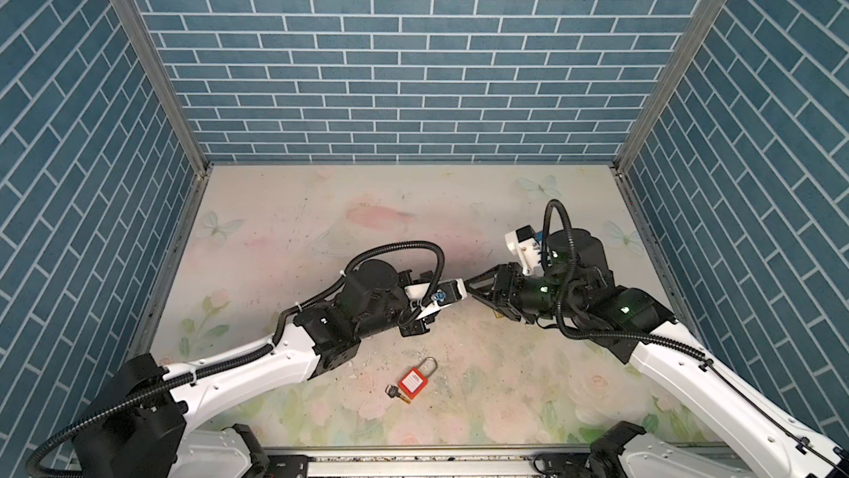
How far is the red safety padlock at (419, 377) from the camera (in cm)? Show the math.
Real size ≈ 9.4 cm
Edge pixels: (402, 394), (436, 360)
Size in the image = √((436 - 402)² + (394 - 360)²) = 48 px
Focal length ≈ 440 px
Depth = focal length × real size / size in the image = 440 × 9.4 / 48 = 86.2 cm
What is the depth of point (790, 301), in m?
0.748
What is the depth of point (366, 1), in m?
0.917
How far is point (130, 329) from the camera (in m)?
0.959
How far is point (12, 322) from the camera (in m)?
0.647
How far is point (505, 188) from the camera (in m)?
1.194
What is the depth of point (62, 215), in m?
0.749
